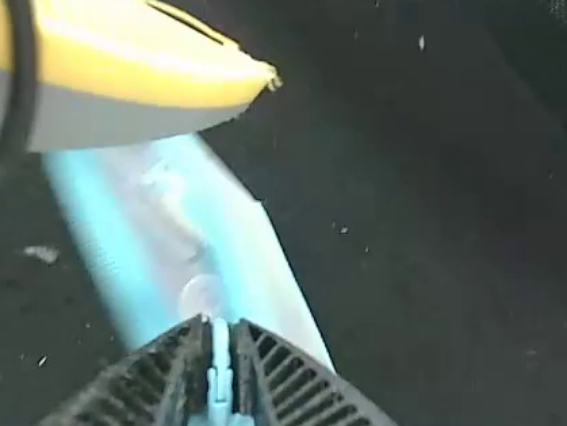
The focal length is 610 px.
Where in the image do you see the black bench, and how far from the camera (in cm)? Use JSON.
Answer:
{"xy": [443, 254], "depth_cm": 39.7}

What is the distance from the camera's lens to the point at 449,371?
0.370 m

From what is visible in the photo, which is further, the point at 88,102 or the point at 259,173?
the point at 259,173

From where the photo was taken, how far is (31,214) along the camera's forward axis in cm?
32.5

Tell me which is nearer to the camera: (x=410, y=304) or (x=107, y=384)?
(x=107, y=384)

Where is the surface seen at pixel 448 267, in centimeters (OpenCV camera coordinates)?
(10.5, 3.5, 39.5)

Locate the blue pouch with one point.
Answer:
(172, 226)

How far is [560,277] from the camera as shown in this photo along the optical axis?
1.375 ft

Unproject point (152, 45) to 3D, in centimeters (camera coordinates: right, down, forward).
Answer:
(-2.1, -2.7, 9.8)

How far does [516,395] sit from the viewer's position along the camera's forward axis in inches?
14.86

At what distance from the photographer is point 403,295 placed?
0.378 metres

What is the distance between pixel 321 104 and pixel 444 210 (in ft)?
0.351

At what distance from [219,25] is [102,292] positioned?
0.639 ft

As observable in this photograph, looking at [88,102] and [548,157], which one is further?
[548,157]

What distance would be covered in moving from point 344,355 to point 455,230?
0.385ft

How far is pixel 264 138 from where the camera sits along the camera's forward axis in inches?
15.25

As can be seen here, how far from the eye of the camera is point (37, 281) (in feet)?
1.030

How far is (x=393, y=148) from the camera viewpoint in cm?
41.5

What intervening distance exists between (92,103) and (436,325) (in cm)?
32.3
